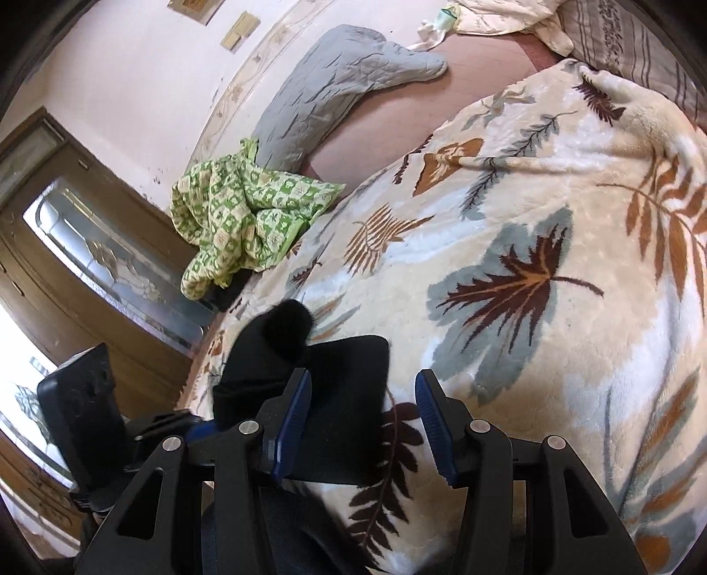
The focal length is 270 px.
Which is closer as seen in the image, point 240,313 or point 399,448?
point 399,448

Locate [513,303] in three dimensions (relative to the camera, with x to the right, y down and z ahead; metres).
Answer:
(0.108, -0.001, 0.170)

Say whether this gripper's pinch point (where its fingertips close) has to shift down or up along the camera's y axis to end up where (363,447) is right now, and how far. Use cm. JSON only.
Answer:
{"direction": "down", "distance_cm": 7.0}

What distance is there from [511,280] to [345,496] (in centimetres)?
21.5

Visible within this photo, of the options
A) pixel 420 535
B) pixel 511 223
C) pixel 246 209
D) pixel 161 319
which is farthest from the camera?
pixel 161 319

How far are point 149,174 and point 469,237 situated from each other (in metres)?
1.667

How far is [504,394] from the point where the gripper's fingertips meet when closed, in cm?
8.7

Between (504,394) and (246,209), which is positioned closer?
(504,394)

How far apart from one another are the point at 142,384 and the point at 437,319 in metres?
1.302

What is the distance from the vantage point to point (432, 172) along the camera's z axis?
0.375 meters

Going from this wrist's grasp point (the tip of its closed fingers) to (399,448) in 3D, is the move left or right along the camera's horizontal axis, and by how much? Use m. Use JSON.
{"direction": "right", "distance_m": 0.027}

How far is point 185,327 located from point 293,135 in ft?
3.572

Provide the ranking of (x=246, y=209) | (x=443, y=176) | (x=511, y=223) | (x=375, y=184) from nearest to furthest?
(x=511, y=223), (x=443, y=176), (x=375, y=184), (x=246, y=209)

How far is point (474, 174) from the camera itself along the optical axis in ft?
0.963

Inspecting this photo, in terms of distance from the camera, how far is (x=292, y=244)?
0.665m

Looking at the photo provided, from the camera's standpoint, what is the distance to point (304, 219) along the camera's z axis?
2.206 feet

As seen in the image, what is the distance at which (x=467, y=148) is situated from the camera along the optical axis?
0.342 m

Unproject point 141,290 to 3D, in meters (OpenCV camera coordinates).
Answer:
(-1.090, -0.072, 1.027)

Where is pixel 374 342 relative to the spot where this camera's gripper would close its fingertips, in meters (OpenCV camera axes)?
(0.011, -0.003, 0.115)

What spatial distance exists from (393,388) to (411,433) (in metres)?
0.044

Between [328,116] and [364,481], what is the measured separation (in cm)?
68.9

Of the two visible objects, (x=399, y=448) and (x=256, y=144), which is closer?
(x=399, y=448)

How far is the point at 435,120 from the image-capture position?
1.619 feet

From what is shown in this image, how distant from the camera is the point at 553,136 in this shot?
0.684ft

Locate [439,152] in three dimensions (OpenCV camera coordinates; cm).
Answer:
(13.5, -26.0, 39.7)

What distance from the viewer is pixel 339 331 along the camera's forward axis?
305 millimetres

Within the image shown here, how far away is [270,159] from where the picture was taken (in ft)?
2.144
